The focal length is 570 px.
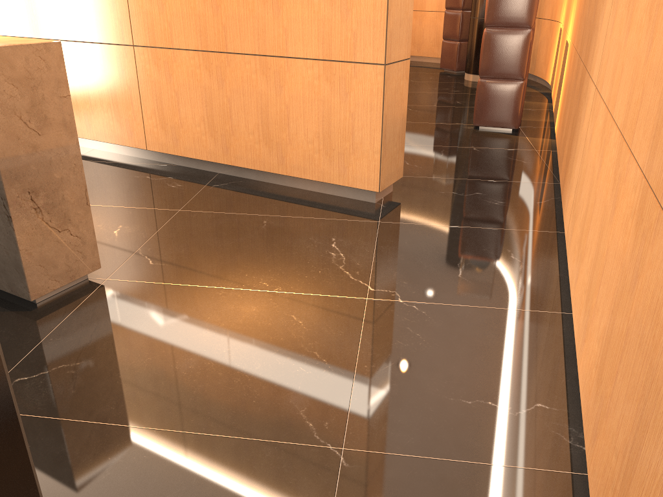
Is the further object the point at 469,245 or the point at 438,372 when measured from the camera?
the point at 469,245

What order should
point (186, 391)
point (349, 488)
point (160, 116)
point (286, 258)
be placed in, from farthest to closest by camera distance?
1. point (160, 116)
2. point (286, 258)
3. point (186, 391)
4. point (349, 488)

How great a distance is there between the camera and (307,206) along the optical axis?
12.9 feet

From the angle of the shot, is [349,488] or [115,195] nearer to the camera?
[349,488]

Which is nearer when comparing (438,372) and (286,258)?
(438,372)

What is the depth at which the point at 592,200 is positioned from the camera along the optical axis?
7.74ft

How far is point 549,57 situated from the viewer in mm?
8420

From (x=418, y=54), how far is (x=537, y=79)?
2.97 metres

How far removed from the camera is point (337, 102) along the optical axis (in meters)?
3.80

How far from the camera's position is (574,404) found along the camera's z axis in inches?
82.2

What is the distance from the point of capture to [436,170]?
15.5ft

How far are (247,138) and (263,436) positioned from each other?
278 cm

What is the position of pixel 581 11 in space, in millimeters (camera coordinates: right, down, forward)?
(1959, -1862, 4506)

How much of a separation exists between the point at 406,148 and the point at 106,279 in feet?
10.6

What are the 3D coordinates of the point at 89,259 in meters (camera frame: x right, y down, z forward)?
(-1.21, 0.06, 2.86)

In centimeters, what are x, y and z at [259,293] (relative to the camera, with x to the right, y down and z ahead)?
(-35, 22, 282)

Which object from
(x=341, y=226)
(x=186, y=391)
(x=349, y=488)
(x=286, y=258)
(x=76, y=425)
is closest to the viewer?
(x=349, y=488)

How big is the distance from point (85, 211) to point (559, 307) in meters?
2.32

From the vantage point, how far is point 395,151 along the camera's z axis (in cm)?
398

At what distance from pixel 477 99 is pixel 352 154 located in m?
2.64

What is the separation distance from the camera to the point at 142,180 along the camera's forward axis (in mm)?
4402

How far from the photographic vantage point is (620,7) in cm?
237

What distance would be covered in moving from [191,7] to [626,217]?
136 inches
